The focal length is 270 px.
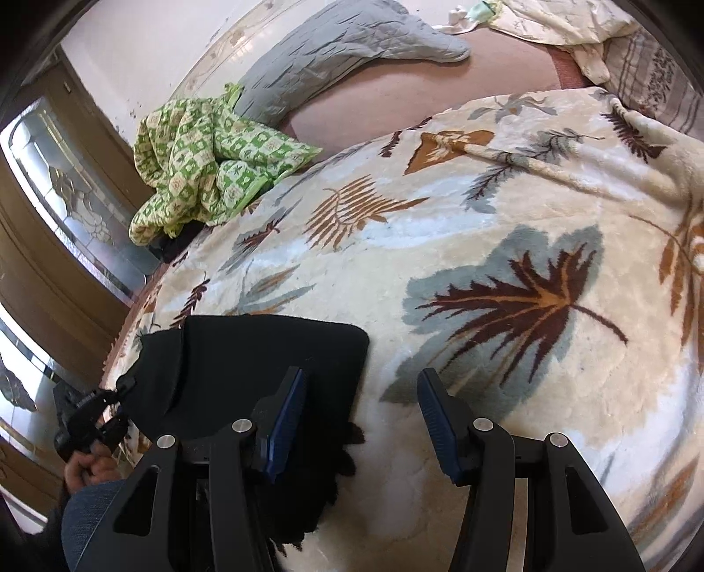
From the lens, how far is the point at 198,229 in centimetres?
70.3

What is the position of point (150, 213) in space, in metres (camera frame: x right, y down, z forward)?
(-0.597, -0.258, 0.577)

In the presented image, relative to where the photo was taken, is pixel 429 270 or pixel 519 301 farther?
pixel 429 270

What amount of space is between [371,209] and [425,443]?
0.24 metres

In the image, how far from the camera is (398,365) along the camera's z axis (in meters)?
0.16

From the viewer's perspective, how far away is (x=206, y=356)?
0.627 feet

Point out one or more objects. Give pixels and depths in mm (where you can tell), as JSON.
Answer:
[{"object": "pink sheet", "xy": [431, 83], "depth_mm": 401}, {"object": "grey quilted cover", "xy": [343, 48]}, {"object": "leaf-print blanket", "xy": [505, 229], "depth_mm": 178}]

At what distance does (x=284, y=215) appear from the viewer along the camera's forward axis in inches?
15.95

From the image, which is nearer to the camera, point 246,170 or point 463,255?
point 463,255

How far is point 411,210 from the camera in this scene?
0.25 meters

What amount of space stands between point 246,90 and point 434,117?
50.9 centimetres

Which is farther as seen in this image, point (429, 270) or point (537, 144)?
point (537, 144)

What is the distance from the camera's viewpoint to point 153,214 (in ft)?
1.88

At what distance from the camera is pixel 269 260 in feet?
1.01

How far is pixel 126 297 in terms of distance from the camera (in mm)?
895

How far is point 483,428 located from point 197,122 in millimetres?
790

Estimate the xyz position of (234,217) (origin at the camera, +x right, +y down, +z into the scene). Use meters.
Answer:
(-0.285, -0.197, 0.552)

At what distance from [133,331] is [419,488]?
729 mm
